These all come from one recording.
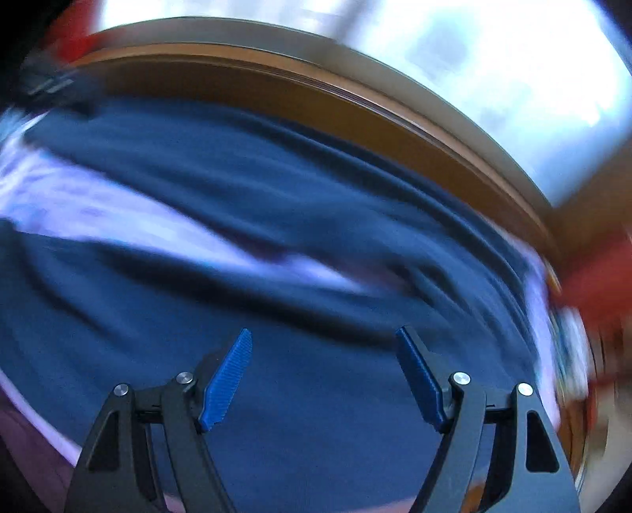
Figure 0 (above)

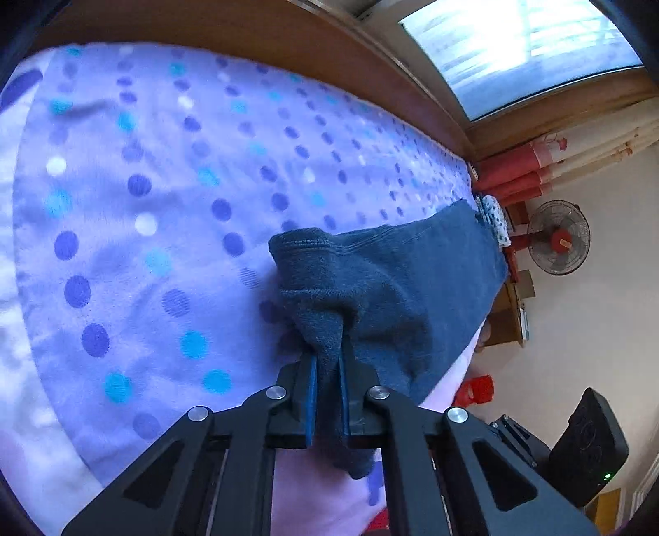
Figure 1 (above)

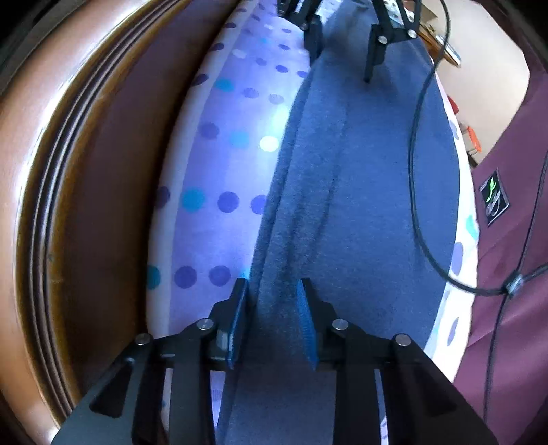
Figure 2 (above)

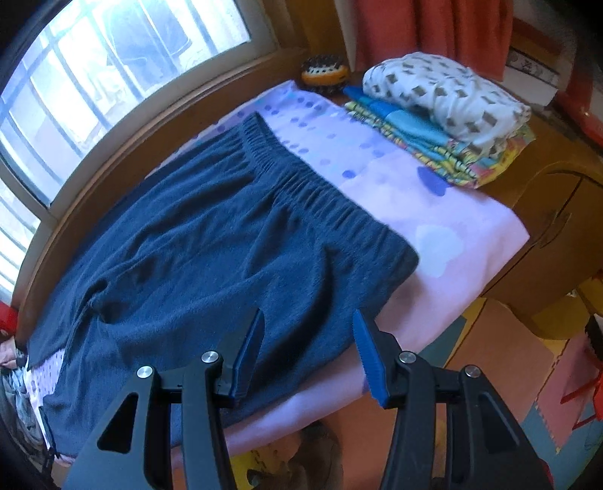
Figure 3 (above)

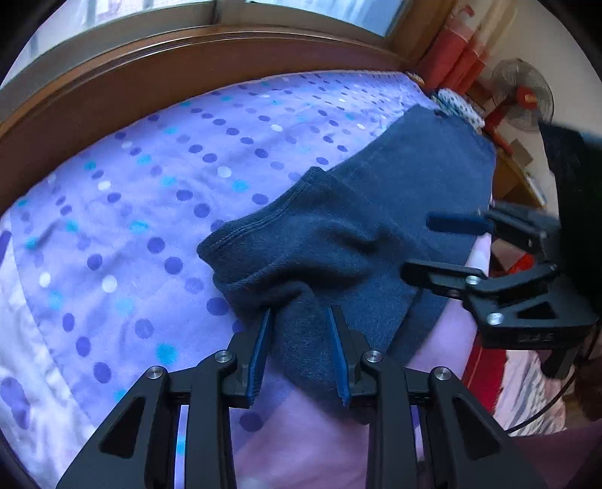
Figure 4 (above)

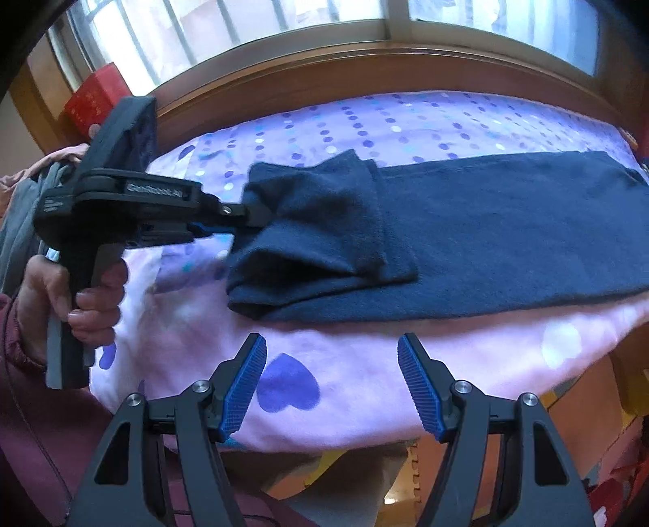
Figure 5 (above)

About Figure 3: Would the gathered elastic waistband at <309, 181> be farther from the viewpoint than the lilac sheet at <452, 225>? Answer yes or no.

Yes.

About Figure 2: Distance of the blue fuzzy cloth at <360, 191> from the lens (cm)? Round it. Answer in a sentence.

The distance between the lens and the blue fuzzy cloth at <360, 191> is 14 centimetres.

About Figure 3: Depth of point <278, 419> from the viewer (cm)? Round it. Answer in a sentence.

Judging by eye, point <278, 419> is 14 centimetres from the camera.

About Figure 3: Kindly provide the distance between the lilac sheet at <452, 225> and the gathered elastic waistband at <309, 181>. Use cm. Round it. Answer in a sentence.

The lilac sheet at <452, 225> and the gathered elastic waistband at <309, 181> sit about 14 centimetres from each other.

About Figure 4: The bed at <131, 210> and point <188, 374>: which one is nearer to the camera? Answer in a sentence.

Weighing the bed at <131, 210> against point <188, 374> for camera distance, the nearer is point <188, 374>.

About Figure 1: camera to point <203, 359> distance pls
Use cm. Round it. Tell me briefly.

Measured from the camera, point <203, 359> is 10 centimetres away.

